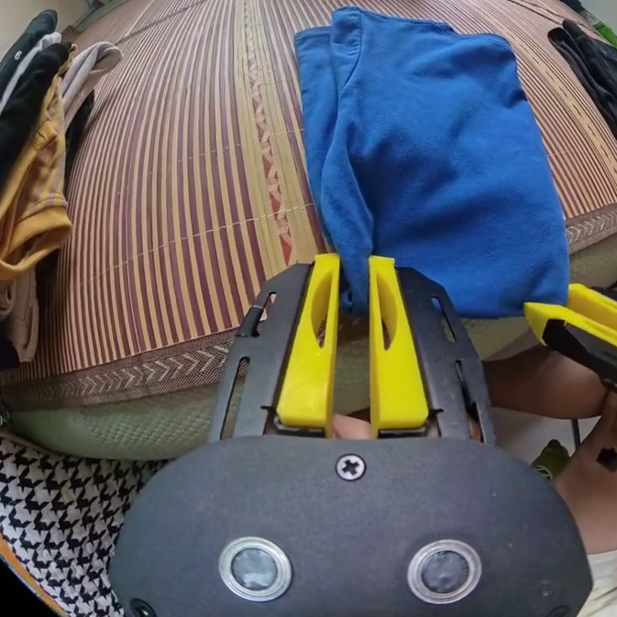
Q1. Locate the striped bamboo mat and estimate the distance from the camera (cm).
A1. <187, 146>, 21 centimeters

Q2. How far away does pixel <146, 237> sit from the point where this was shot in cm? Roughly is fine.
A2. 21

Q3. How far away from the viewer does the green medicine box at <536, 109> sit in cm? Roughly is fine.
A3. not found

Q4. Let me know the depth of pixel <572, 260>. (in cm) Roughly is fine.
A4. 17

